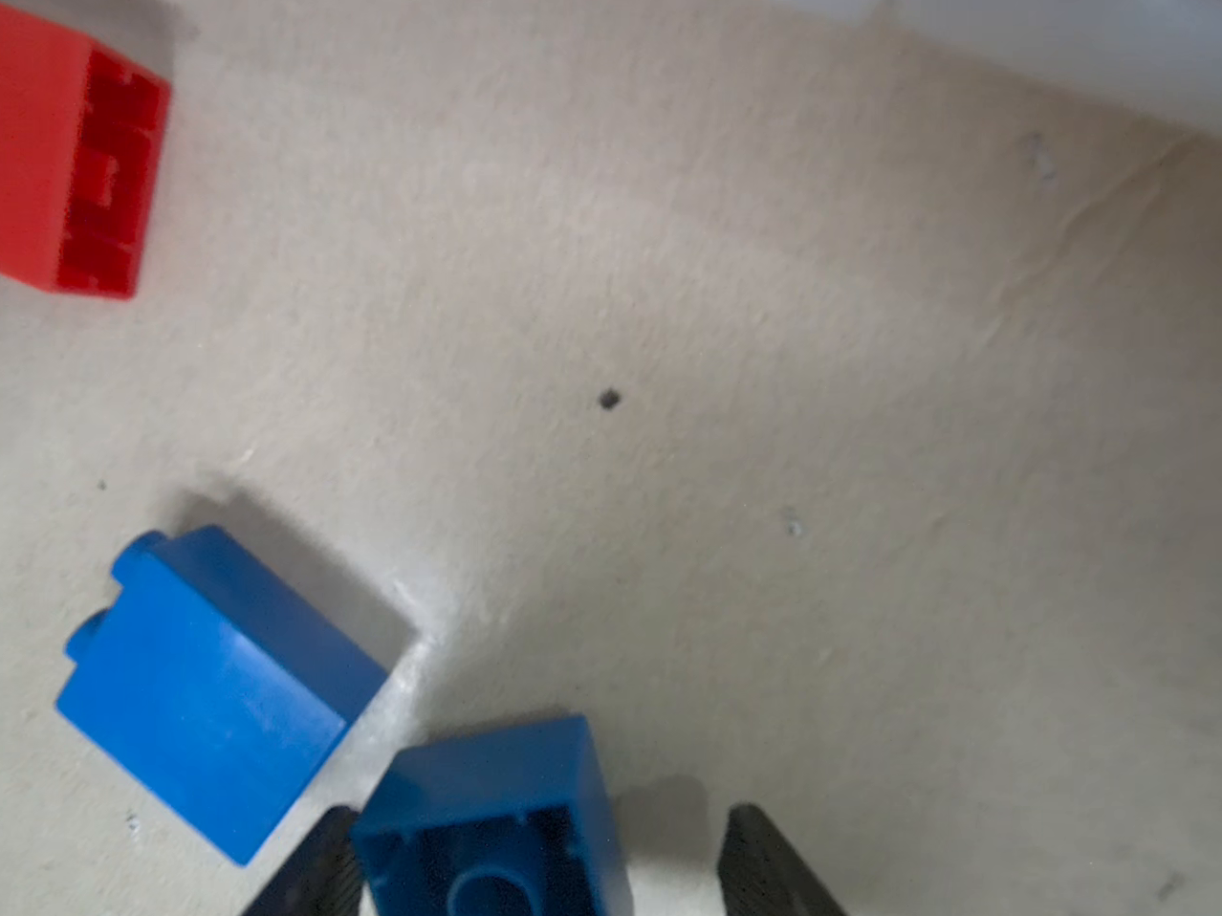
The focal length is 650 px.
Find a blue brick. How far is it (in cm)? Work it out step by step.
Position in the image: (219, 686)
Edge pixels: (116, 601), (317, 771)
Span in pixels = sqrt((317 - 116)^2 + (771 - 601)^2) = 263 px
Real span ≈ 3.8 cm
Distance from the camera = focal length * real span / span in pixels = 650 * 3.8 / 263 = 9.4 cm
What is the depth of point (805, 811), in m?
0.10
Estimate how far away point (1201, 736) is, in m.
0.09
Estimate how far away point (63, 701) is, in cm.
10.0
